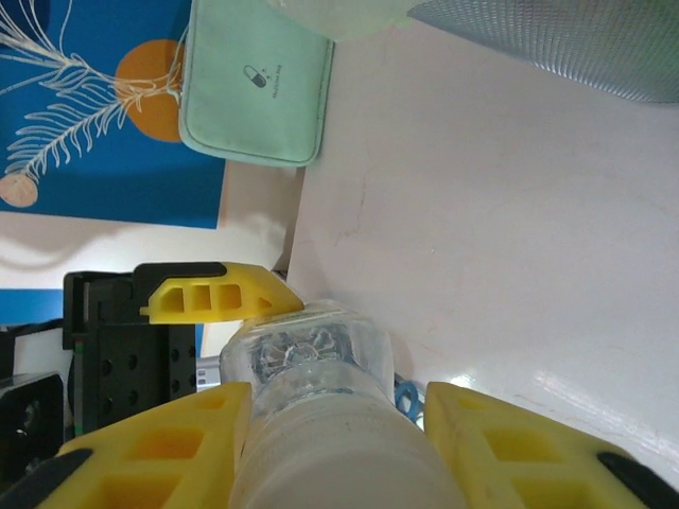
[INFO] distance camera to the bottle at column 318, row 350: 0.12 metres
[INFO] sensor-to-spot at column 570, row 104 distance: 0.35 metres
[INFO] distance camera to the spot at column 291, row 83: 0.68 metres
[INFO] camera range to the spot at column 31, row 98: 0.60 metres
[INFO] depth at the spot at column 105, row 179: 0.67 metres
